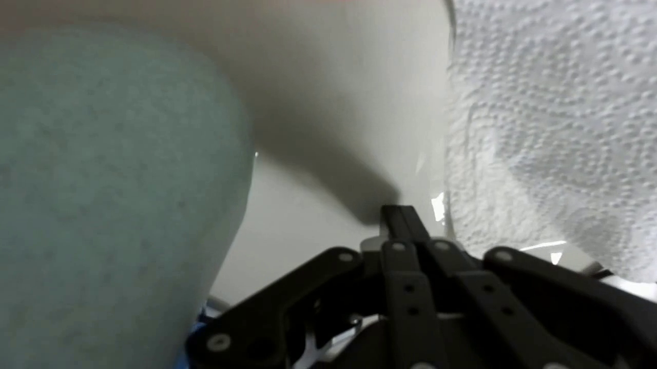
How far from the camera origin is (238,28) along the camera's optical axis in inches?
5.07

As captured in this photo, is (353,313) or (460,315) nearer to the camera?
(460,315)

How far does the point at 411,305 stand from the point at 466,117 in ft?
0.30

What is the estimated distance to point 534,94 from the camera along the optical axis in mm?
139

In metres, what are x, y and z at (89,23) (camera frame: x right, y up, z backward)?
(-0.078, 0.053, -0.122)

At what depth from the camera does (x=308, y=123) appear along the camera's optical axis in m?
0.15

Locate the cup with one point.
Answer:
(113, 185)

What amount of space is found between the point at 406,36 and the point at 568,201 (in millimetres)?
103

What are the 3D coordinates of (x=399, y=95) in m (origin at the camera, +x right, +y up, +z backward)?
(0.027, 0.035, -0.146)

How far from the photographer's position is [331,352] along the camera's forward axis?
0.373 ft

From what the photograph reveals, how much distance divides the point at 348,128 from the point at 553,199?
9.9 cm

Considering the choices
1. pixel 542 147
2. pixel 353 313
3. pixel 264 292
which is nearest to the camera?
pixel 264 292

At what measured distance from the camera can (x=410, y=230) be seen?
0.14 meters

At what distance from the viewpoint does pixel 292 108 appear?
0.14 metres

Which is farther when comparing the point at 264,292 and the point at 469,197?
the point at 469,197

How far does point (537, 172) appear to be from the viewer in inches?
6.40

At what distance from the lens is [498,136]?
0.518 feet

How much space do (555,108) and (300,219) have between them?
111 millimetres
